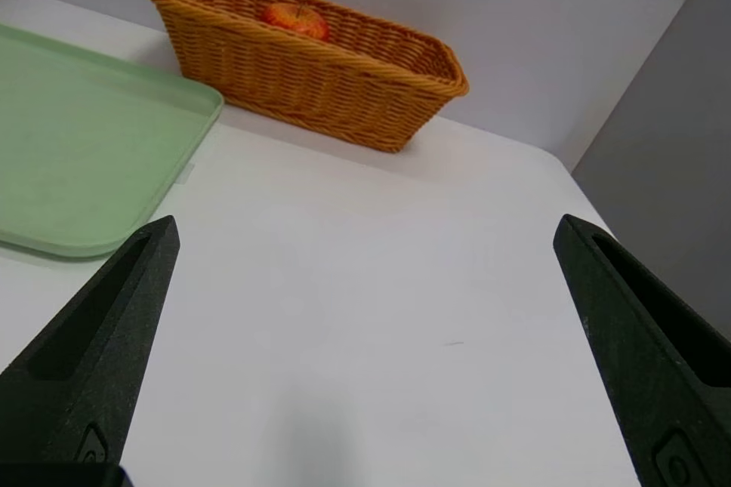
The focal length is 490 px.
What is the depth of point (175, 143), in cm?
38.8
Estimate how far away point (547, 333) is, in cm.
32.9
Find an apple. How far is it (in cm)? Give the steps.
Location: (303, 13)
Endpoints: (266, 8), (328, 27)
Size in pixels = √((328 - 266)² + (27 - 8)²) = 65 px
Physical size ≈ 6.5 cm
Depth = focal length · physical size / size in pixels = 490 · 6.5 / 65 = 49.0 cm
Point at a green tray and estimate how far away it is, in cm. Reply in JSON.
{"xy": [18, 140], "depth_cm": 33.3}
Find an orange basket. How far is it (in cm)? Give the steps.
Location: (360, 85)
Endpoints: (161, 14), (442, 105)
Size in pixels = √((442 - 161)² + (105 - 14)²) = 295 px
Physical size ≈ 25.5 cm
Depth = focal length · physical size / size in pixels = 490 · 25.5 / 295 = 42.4 cm
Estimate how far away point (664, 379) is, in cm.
7.7
